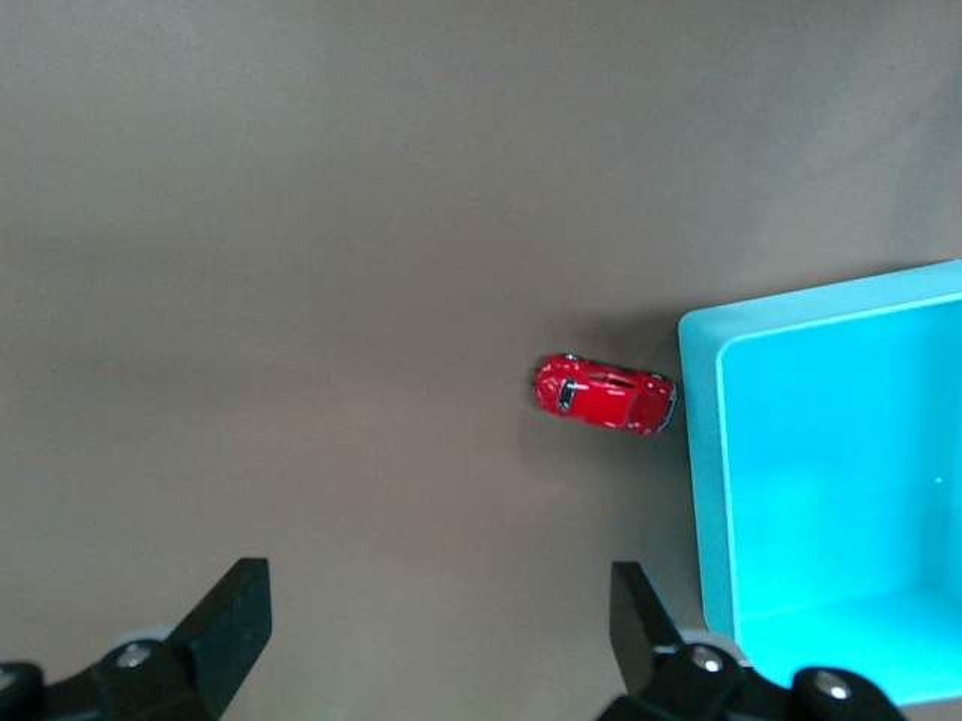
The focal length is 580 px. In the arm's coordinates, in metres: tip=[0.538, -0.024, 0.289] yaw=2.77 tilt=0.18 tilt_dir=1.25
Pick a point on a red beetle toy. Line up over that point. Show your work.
Red beetle toy: at (603, 395)
Where the gripper would land: (462, 328)
Offset right in the image ≈ 0.103 m
Offset up in the image ≈ -0.045 m
Image right, in the arm's axes = (cos(yaw), sin(yaw)) = (cos(2.77), sin(2.77)) = (-0.932, 0.363)
Image up, in the arm's axes = (-sin(yaw), cos(yaw)) = (-0.363, -0.932)
Move = offset right × image right + offset up × image up = 0.103 × (-0.932, 0.363) + (-0.045) × (-0.363, -0.932) = (-0.080, 0.079) m
Goal = tip + move = (0.538, -0.024) + (-0.080, 0.079) = (0.458, 0.055) m
Length of the move = √((-0.080)² + 0.079²) = 0.112 m
Lined up already (within 0.02 m)? 0.112 ≥ 0.02, so no
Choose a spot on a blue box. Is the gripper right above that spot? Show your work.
Blue box: at (699, 479)
Where the gripper would land: (462, 328)
Offset right in the image ≈ 0.183 m
Offset up in the image ≈ -0.117 m
Image right, in the arm's axes = (cos(yaw), sin(yaw)) = (cos(2.77), sin(2.77)) = (-0.932, 0.363)
Image up, in the arm's axes = (-sin(yaw), cos(yaw)) = (-0.363, -0.932)
Move = offset right × image right + offset up × image up = 0.183 × (-0.932, 0.363) + (-0.117) × (-0.363, -0.932) = (-0.128, 0.175) m
Goal = tip + move = (0.538, -0.024) + (-0.128, 0.175) = (0.410, 0.151) m
Length of the move = √((-0.128)² + 0.175²) = 0.217 m
Lined up (within 0.02 m)? 0.217 ≥ 0.02, so no
